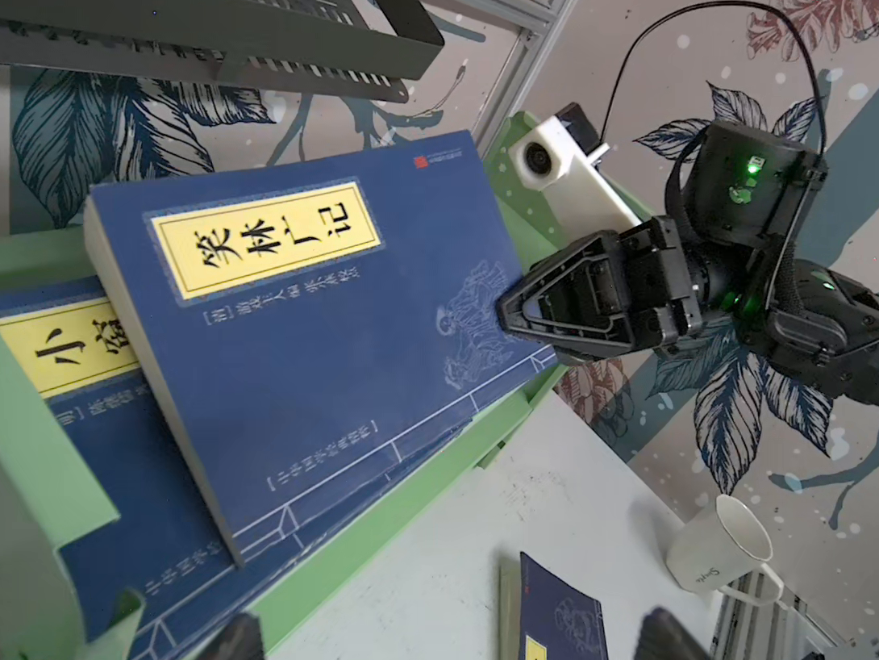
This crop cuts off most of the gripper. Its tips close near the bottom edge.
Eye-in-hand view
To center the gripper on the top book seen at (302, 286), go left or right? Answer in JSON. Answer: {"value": "left"}
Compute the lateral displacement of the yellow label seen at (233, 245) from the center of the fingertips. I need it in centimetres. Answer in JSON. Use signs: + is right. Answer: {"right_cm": -8.0}
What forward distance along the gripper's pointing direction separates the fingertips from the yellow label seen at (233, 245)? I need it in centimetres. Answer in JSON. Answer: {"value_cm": 13.9}
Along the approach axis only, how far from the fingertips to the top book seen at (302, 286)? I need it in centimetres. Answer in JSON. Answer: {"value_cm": 14.4}
